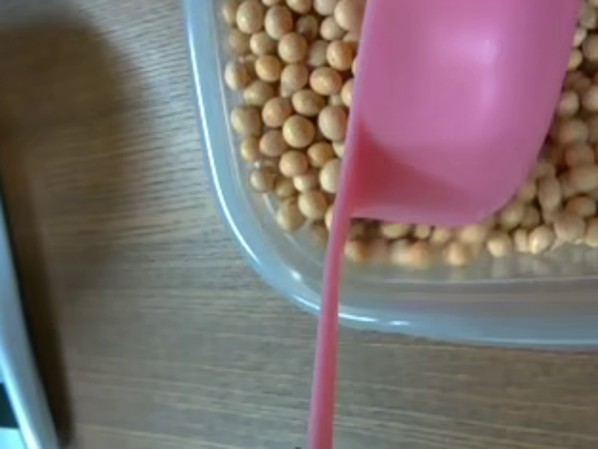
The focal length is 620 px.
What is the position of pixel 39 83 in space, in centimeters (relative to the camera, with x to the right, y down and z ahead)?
(-10.9, -5.9, 26.8)

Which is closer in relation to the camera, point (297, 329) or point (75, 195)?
point (297, 329)

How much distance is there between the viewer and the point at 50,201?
0.274m

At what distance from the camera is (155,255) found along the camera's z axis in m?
0.250

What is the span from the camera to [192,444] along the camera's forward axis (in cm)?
25.4

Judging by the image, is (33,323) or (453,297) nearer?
(453,297)

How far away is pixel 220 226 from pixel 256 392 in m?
0.065

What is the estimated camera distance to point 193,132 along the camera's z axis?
9.19 inches

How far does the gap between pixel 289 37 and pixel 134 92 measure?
0.402ft

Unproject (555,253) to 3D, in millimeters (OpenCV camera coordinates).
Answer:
(54, 6, 130)

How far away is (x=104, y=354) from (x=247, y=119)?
6.69 inches

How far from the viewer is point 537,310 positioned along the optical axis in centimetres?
11.4

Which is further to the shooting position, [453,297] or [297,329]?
[297,329]

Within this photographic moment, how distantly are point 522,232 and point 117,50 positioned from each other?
0.177 meters

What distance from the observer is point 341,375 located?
216 millimetres

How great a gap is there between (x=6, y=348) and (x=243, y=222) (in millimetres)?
183

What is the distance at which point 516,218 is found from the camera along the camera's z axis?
0.135m

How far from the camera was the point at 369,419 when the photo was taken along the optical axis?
0.700 ft

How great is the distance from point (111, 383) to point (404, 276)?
7.20 inches

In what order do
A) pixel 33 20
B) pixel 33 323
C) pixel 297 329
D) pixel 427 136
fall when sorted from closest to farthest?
pixel 427 136
pixel 297 329
pixel 33 20
pixel 33 323

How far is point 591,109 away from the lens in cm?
13.4

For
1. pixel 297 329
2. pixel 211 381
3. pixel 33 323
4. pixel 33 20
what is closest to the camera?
pixel 297 329

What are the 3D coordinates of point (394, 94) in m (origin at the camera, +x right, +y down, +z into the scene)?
(0.017, -0.023, 0.113)
